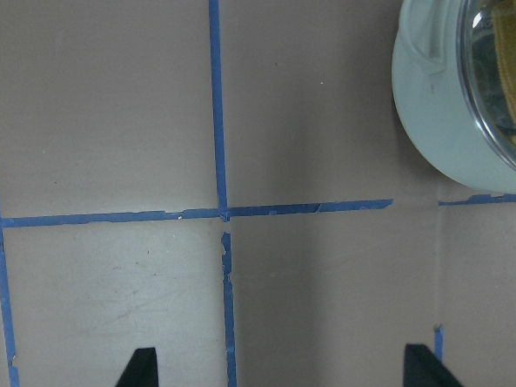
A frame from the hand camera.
Calculate the gripper-frame translation, excluding approach, that aligns the gripper with the lid at column 499, row 26. Slide 17.9 cm right and 18.0 cm up.
Work out how far the lid at column 499, row 26 is from the camera's viewpoint. It's roughly 30.2 cm from the lens.
